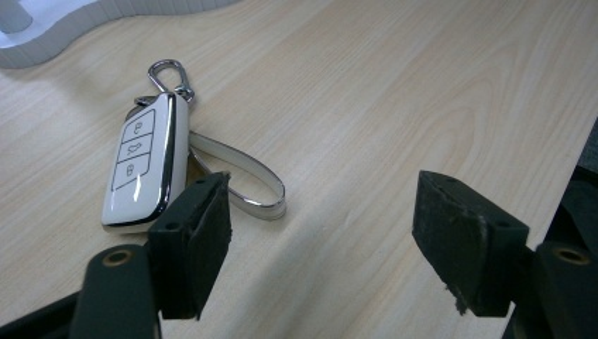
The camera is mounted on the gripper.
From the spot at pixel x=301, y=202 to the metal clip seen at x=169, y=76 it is 12.3 cm.
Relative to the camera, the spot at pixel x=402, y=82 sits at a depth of 19.8 cm.
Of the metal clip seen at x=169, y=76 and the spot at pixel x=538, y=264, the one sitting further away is the metal clip seen at x=169, y=76.
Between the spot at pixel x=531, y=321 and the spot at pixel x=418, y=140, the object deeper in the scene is the spot at pixel x=418, y=140.
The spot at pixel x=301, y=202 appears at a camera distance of 15.6 cm.
